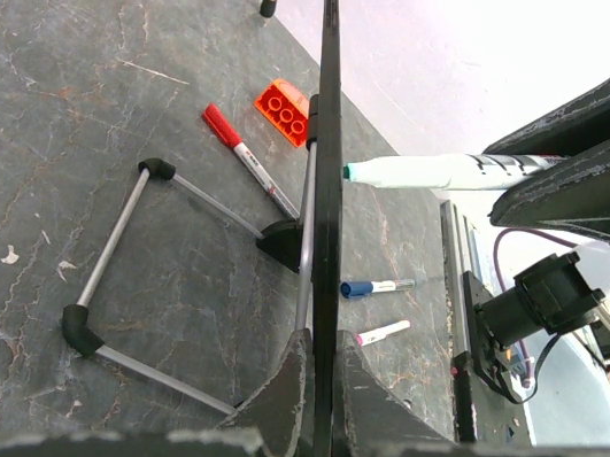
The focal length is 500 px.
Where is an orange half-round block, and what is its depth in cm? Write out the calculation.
Position in the image: (283, 102)
Edges: (274, 126), (303, 97)
Span in the image = √((303 − 274)² + (126 − 97)²) = 41 px
Real span ≈ 4.3 cm
Distance from the camera = focal length × real span ÷ span in the image = 500 × 4.3 ÷ 41 = 52.4 cm
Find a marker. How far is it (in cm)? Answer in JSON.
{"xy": [215, 119], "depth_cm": 41.4}
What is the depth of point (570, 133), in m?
0.148
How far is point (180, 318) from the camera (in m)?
0.285
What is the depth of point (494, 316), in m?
0.614
